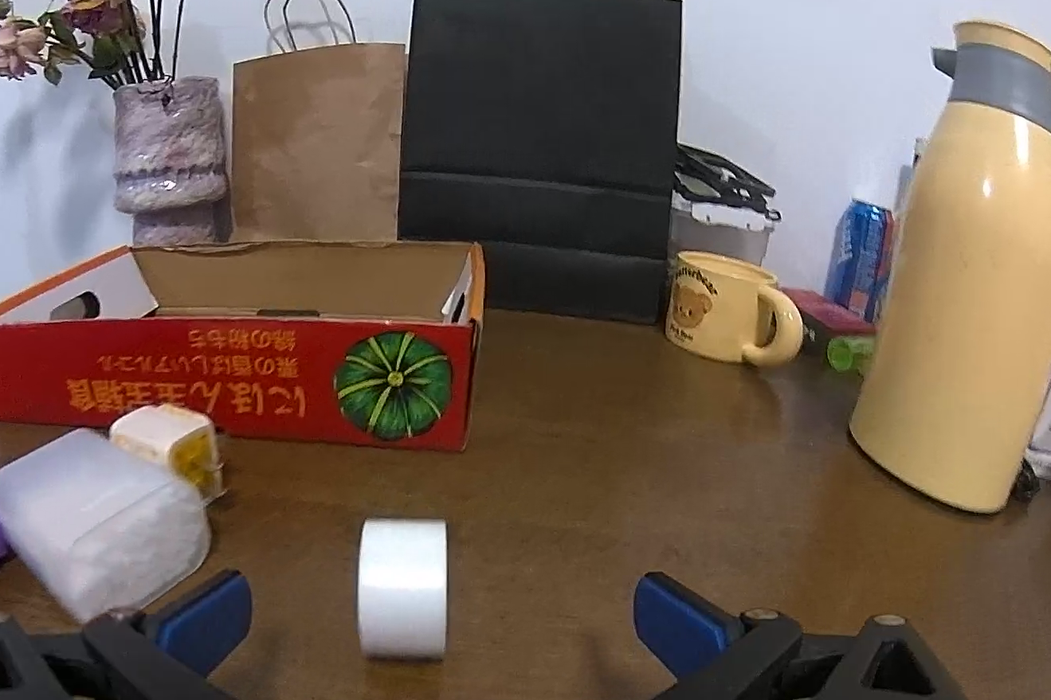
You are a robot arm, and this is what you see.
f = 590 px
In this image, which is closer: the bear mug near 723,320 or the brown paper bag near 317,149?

The bear mug

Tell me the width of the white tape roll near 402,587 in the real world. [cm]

2.6 centimetres

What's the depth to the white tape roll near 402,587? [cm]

16.5 centimetres

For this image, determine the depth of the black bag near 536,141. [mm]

484 millimetres

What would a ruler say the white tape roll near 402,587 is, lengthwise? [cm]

4.4 centimetres

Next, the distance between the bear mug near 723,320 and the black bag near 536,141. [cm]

22.9 centimetres

